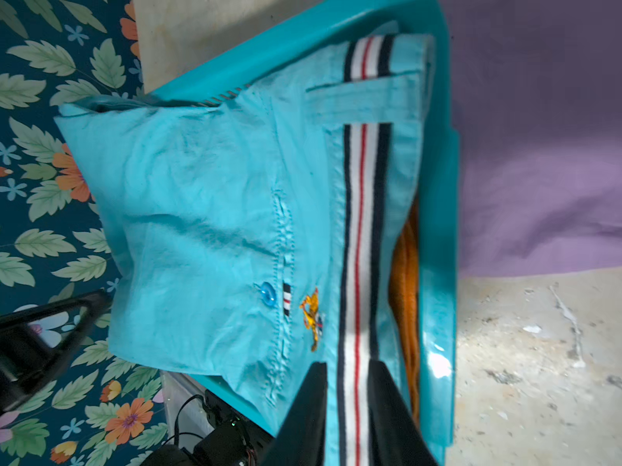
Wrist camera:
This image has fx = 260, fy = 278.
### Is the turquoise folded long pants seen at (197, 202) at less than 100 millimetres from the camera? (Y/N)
N

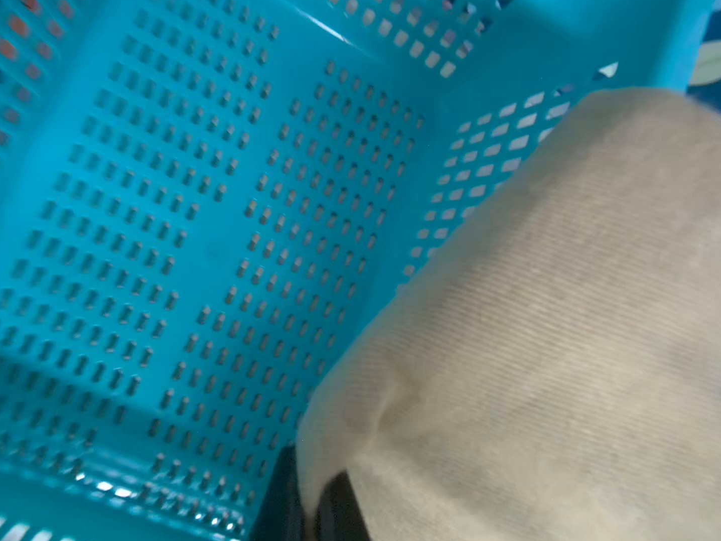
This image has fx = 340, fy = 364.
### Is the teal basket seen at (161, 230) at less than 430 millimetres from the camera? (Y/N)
Y

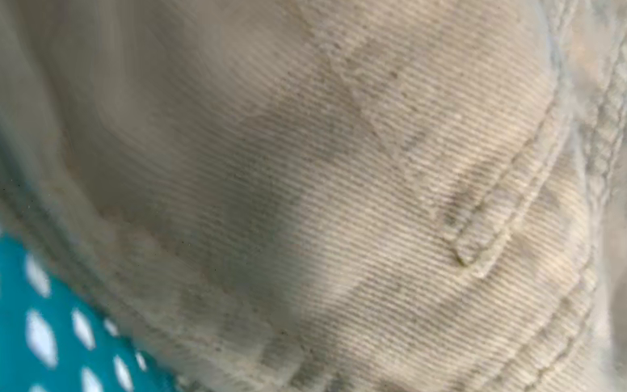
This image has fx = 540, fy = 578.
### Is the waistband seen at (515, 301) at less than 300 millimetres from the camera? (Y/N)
Y

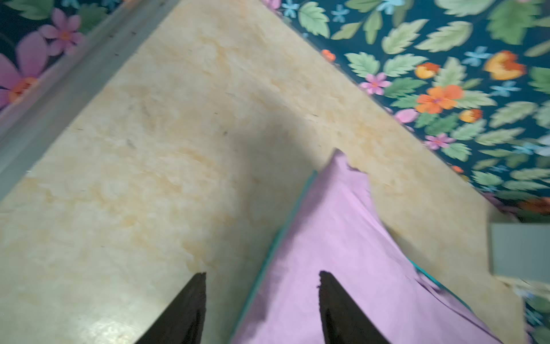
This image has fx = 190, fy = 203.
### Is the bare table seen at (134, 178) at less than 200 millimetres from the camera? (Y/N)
N

